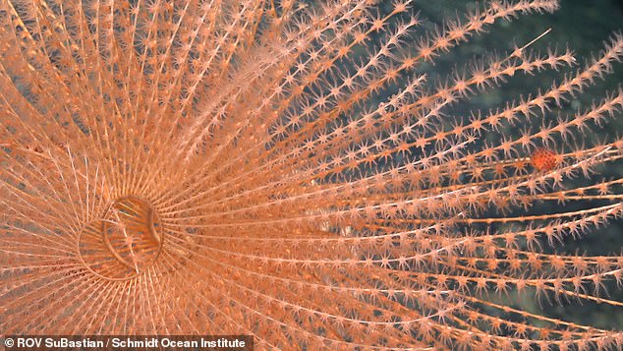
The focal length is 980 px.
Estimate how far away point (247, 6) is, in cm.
97.3
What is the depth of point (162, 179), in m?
0.946
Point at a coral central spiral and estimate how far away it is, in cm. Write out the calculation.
Pixel: (122, 240)
Edge pixels: (89, 269), (154, 210)
Size in pixels = √((154 − 89)² + (269 − 210)²) = 88 px
Physical size ≈ 9.0 cm
Distance from the camera = focal length × physical size / size in pixels = 980 × 9.0 / 88 = 100.2 cm
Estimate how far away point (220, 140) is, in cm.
98.4
